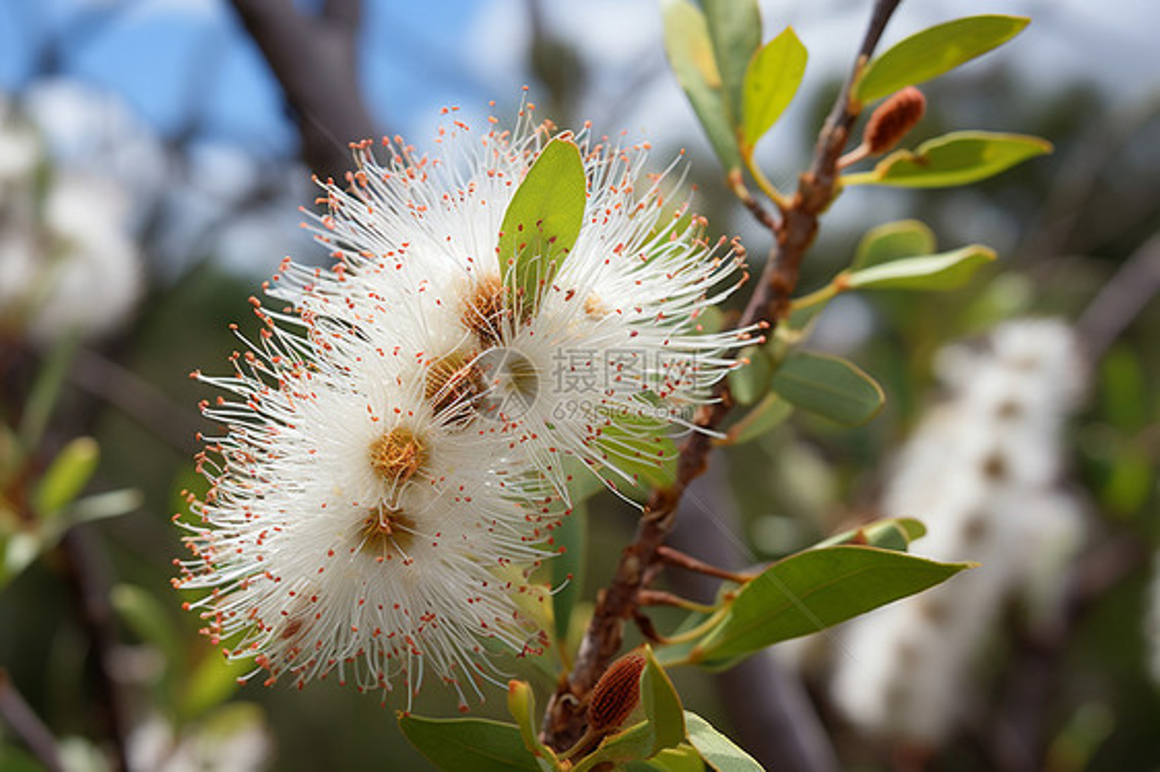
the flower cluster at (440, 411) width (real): 5 centimetres.
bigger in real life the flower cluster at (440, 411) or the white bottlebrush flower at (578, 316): The flower cluster.
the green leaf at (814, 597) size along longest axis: 4 centimetres.
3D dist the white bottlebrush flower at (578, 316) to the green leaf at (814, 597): 5 centimetres.
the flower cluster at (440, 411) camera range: 22 centimetres.
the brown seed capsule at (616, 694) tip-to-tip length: 1 centimetre.
